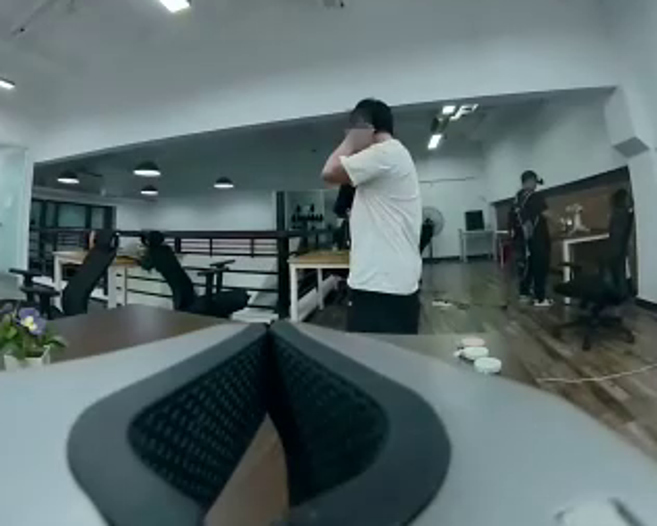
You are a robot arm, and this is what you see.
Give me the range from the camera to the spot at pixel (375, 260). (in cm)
135.5 cm.

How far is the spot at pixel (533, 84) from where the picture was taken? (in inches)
89.9 in.

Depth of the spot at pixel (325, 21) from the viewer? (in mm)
2537 mm.

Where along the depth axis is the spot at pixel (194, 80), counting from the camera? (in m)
2.894 m.

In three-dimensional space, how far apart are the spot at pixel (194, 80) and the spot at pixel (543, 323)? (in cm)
447.0 cm.

